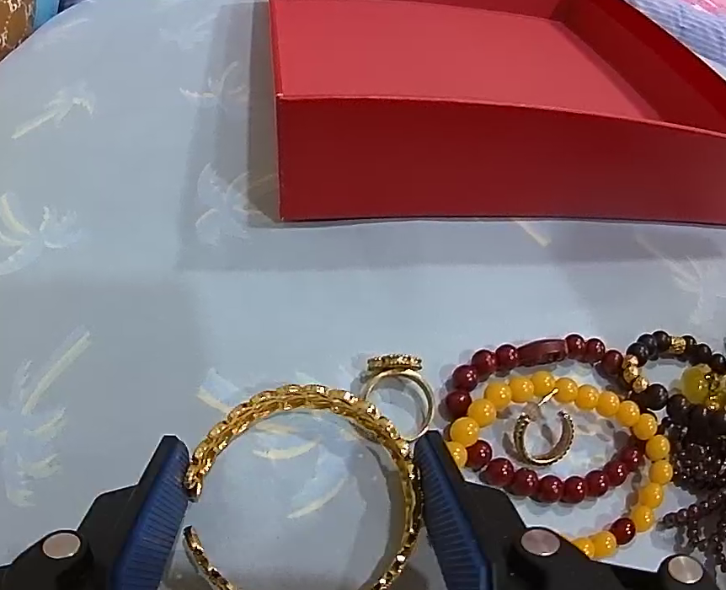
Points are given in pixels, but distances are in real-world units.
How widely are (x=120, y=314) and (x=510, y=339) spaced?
0.12 meters

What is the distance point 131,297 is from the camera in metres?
0.15

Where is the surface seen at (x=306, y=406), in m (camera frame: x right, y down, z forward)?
(-0.015, 0.030, 0.136)

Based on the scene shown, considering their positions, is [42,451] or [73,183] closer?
[42,451]

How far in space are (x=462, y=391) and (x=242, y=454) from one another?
0.202ft

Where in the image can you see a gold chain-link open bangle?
[310,503]

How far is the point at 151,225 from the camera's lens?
172 mm

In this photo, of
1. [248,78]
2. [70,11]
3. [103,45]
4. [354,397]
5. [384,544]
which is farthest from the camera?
[70,11]

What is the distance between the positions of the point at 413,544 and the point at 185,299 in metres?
0.10

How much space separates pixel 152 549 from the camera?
8.0 cm

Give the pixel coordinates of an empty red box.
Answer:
(474, 99)

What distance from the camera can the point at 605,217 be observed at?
0.20 meters

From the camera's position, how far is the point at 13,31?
27.1 cm

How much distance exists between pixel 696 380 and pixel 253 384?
14.6cm

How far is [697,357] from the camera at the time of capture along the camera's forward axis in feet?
0.52

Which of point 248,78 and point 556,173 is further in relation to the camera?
point 248,78

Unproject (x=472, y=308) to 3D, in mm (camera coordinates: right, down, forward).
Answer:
(36, 4, 165)

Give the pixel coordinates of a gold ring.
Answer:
[394, 385]

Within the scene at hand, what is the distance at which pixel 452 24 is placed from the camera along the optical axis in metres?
0.31

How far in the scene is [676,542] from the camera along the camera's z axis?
121 mm
